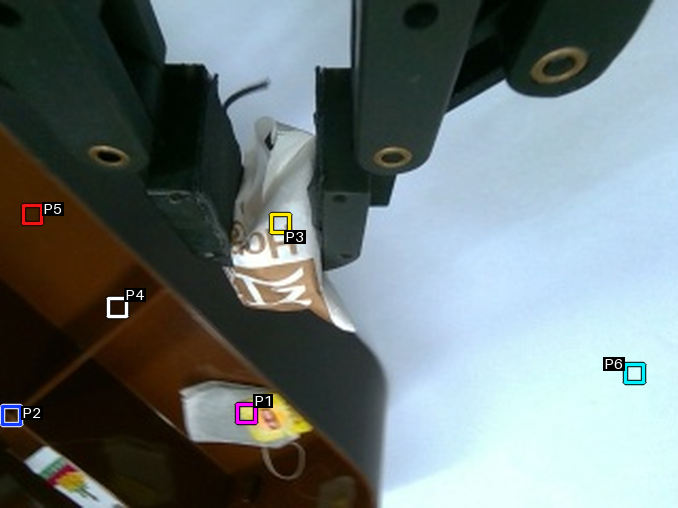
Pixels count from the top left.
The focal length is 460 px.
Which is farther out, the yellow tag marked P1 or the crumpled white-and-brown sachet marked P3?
The yellow tag.

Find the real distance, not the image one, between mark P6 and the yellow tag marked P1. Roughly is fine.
Approx. 0.18 m.

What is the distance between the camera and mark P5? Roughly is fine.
Approx. 0.20 m.

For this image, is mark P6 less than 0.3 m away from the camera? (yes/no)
Yes.

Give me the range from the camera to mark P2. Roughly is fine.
Approx. 0.19 m.

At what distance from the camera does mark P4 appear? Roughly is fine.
Approx. 0.21 m.

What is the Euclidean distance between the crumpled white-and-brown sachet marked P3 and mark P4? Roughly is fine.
Approx. 0.15 m.

